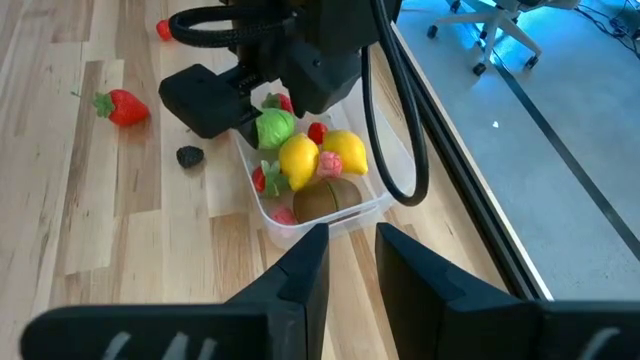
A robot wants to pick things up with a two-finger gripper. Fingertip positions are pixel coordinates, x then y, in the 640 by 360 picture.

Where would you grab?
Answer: [[187, 141], [194, 180]]

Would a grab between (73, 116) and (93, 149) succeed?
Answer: No

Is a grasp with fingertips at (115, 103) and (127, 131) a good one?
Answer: Yes

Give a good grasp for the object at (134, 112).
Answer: [[91, 125], [158, 102]]

